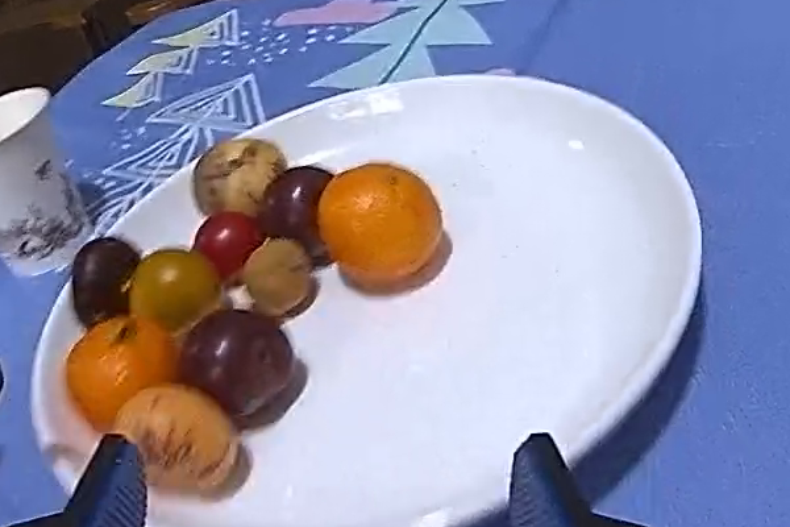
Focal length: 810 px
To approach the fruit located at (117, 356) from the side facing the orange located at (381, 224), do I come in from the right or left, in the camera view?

right

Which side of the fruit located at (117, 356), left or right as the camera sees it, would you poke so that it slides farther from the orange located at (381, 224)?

right

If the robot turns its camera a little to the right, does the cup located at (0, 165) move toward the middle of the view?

no

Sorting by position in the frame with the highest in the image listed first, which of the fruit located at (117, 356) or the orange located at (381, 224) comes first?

the orange

